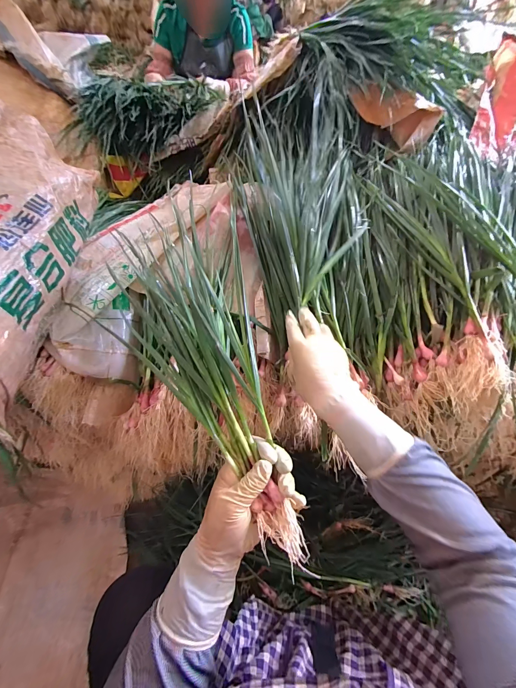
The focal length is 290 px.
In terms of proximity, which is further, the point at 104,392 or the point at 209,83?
the point at 209,83

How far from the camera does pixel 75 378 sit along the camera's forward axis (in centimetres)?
45.2

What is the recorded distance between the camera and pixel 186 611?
0.274 metres

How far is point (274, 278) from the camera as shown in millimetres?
488

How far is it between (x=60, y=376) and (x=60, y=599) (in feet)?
1.959

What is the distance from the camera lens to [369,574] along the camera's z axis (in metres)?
0.577

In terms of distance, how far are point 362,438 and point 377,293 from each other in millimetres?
265

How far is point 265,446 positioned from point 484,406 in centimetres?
33.8

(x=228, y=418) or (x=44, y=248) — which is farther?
(x=44, y=248)

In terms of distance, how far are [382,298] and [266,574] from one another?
1.959 ft

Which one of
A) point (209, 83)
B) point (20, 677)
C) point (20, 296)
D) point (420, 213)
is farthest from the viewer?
point (209, 83)

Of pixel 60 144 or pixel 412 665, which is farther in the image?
pixel 60 144

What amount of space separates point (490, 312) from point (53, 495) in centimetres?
104.5

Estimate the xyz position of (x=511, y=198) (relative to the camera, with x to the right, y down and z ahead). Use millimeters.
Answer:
(453, -260, 511)

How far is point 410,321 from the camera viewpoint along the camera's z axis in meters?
0.456

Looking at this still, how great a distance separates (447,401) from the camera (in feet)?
1.337

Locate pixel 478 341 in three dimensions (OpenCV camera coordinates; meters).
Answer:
(0.308, -0.004, 0.400)

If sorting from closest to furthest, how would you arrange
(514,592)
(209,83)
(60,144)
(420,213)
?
(514,592), (420,213), (60,144), (209,83)

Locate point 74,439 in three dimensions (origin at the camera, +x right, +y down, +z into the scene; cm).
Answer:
(-31.4, 16.3, 49.0)

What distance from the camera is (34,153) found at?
1.678 feet

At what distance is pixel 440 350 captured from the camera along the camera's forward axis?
0.427 m

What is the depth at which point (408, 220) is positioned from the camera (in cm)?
50.4

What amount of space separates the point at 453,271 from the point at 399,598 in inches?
24.64
